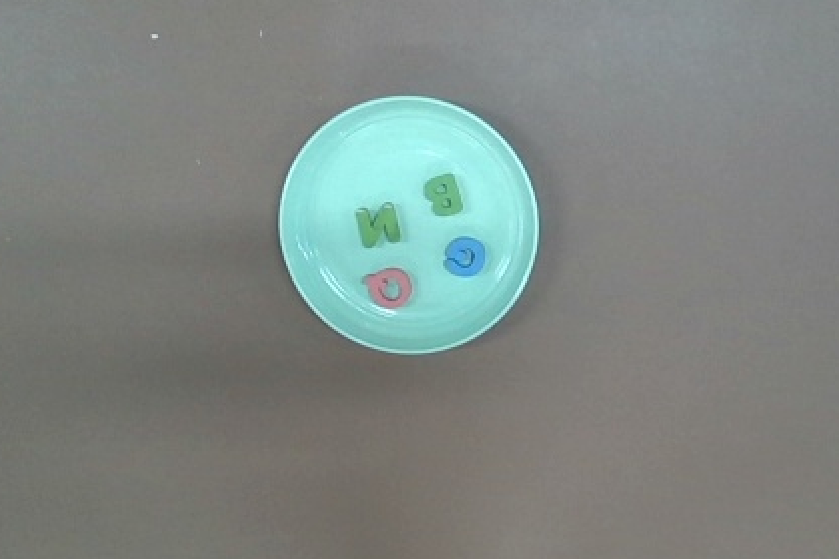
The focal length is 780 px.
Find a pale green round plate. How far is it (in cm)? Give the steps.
Location: (409, 225)
Opposite edges: (281, 225), (537, 225)
Apparent size = 537 - 281 = 256 px
Actual size ≈ 19.7 cm
Depth = focal length × actual size / apparent size = 780 × 19.7 / 256 = 60.0 cm
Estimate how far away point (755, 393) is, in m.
0.650
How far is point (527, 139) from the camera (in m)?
0.601
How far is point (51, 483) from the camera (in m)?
0.678
